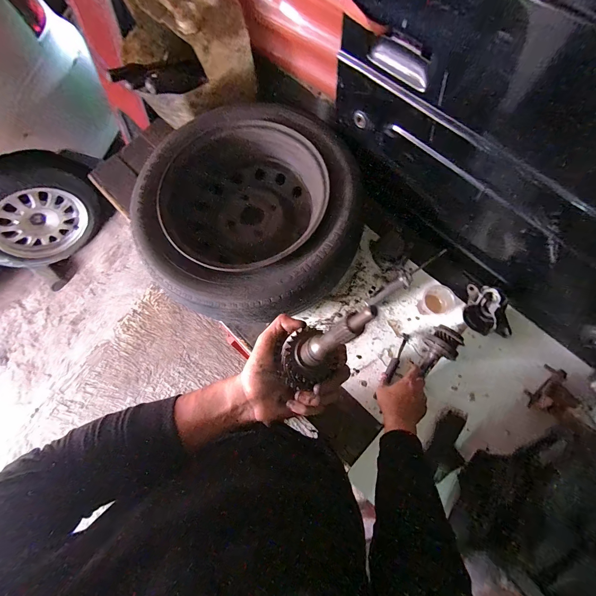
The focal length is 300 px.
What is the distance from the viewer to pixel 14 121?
1.16 metres

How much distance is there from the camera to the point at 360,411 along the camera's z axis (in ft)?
2.26

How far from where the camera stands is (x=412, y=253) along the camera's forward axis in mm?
749

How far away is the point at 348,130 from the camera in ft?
2.15

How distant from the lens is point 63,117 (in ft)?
4.23

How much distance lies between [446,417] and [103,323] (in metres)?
1.63

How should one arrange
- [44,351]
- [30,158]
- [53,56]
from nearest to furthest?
[53,56]
[30,158]
[44,351]

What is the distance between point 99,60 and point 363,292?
3.809 feet

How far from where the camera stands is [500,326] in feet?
2.30

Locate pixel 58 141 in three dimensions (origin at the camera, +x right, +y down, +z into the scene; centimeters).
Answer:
(-106.4, -69.3, 132.5)

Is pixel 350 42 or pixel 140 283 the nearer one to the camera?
pixel 350 42

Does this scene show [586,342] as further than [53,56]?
No

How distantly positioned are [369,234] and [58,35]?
1.44m

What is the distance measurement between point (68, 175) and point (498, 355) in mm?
1859

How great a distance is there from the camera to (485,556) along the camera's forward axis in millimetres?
483

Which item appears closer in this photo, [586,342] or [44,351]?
[586,342]

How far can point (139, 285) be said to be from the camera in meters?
1.57

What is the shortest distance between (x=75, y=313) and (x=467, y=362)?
183.1cm

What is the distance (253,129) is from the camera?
714 mm

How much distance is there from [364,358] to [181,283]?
0.45 m

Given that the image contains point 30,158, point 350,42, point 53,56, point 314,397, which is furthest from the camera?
point 30,158

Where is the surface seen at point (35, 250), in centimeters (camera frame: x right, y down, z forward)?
(-134.1, -24.3, 152.8)

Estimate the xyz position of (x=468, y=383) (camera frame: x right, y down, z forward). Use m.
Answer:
(0.400, 0.201, 0.702)
